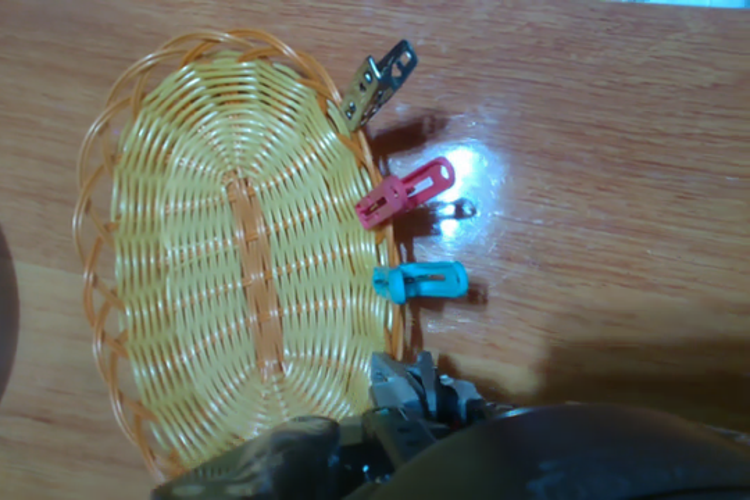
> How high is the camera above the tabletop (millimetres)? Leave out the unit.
296
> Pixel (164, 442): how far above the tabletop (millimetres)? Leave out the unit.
33
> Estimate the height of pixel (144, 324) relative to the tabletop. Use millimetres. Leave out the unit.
22
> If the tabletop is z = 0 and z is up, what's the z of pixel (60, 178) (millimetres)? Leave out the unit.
0
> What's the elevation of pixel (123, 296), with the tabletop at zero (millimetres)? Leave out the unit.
29
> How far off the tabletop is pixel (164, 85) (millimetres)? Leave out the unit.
32
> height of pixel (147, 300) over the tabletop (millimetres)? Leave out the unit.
21
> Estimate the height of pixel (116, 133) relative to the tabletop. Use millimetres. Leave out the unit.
35
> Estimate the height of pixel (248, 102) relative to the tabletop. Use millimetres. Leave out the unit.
18
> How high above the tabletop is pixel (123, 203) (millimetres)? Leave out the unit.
27
